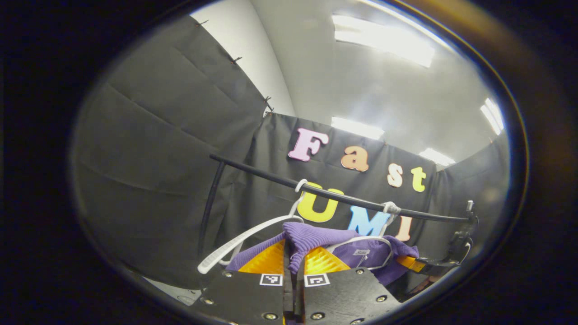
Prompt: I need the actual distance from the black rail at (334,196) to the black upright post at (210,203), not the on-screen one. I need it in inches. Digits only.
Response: 16.3

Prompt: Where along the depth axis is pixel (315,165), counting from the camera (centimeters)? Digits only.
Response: 121.9

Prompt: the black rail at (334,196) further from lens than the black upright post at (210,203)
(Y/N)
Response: N

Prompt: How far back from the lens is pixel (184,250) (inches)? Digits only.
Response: 24.9

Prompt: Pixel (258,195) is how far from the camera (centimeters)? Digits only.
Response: 106.9

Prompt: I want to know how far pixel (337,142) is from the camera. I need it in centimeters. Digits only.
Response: 132.0

